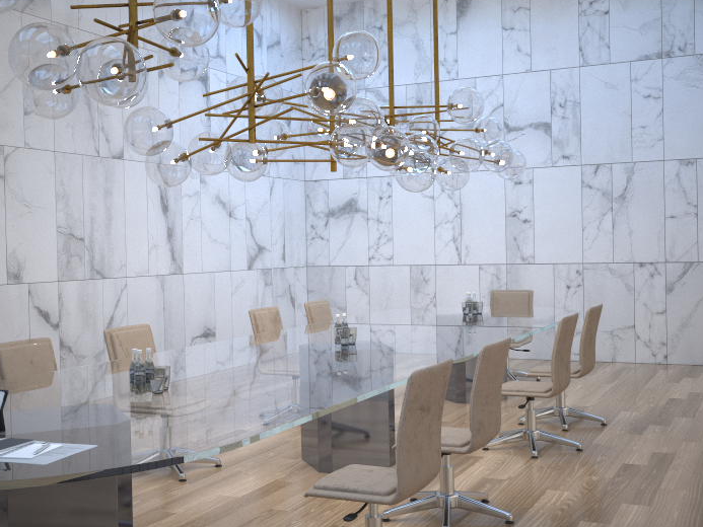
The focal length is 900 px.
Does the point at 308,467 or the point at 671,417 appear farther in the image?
the point at 671,417

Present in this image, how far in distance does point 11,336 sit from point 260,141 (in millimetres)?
4037

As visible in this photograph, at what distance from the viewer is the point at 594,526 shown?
15.8 ft

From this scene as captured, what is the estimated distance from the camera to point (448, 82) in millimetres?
12155

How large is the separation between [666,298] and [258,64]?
239 inches

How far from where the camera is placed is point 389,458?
6187 mm

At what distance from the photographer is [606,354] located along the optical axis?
447 inches

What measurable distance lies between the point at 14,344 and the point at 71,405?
5.27ft

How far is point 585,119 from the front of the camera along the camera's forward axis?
37.3 ft

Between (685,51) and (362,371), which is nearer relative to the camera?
(362,371)

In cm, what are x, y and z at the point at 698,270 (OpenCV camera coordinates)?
(419, 8, 1084)

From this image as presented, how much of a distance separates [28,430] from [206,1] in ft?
6.11

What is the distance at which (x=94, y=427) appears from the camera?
11.6ft

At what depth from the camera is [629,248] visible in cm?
1119

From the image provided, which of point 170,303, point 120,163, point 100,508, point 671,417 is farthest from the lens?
point 170,303

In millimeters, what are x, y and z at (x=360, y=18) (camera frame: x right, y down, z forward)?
(129, -3462, 12700)

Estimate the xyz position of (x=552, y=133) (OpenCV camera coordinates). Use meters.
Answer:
(2.59, -1.68, 11.56)

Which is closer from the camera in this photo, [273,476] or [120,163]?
[273,476]

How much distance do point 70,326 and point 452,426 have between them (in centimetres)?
389

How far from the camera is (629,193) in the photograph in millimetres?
11171

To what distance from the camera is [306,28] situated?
13077 millimetres

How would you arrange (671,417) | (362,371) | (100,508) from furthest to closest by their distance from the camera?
(671,417) → (362,371) → (100,508)

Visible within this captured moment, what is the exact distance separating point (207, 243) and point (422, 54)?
4032mm
